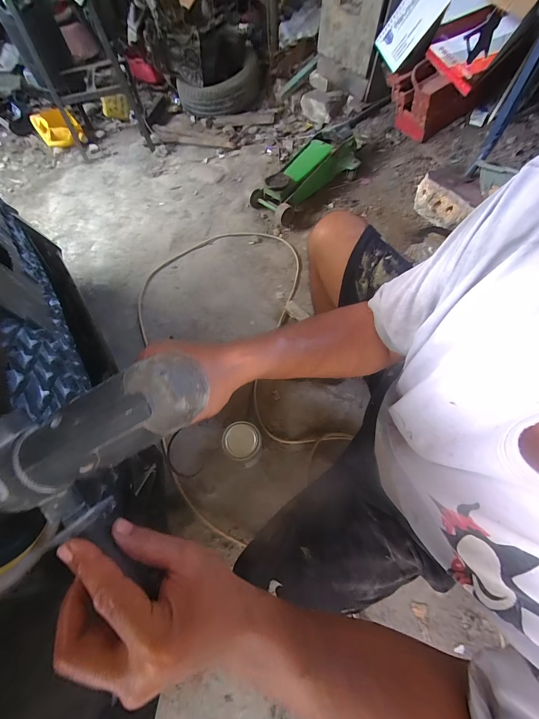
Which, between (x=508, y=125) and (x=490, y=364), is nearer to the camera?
(x=490, y=364)

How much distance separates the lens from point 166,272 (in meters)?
1.172

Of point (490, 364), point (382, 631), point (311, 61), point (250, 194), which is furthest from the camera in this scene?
point (311, 61)

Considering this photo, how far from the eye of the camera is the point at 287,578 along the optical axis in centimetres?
44.2

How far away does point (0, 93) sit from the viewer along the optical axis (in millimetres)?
1715

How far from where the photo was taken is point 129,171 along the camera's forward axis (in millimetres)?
1437

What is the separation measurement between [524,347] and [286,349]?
20.0 cm

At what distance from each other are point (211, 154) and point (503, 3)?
118.2 cm

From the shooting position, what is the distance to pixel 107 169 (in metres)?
1.473

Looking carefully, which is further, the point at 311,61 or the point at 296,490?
the point at 311,61

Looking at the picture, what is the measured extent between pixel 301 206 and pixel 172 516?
1326 millimetres

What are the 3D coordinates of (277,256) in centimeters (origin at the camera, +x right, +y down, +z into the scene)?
(3.3, -43.6, 116.2)

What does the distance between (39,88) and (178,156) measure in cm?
120.9

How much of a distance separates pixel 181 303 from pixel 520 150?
162.6cm

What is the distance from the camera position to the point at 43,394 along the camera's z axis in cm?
37.9

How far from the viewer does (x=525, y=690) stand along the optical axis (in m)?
0.198

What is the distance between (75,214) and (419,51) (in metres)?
1.674

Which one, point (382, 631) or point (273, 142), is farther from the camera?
point (273, 142)

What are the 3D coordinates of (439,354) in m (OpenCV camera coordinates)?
(0.161, -0.004, 0.260)

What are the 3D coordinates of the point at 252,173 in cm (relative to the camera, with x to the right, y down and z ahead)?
(-8.4, -92.6, 136.4)

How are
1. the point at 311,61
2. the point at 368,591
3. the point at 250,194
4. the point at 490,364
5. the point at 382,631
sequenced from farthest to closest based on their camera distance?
the point at 311,61, the point at 250,194, the point at 368,591, the point at 382,631, the point at 490,364

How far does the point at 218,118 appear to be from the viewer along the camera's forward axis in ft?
5.387

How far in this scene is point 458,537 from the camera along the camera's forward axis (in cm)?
24.7
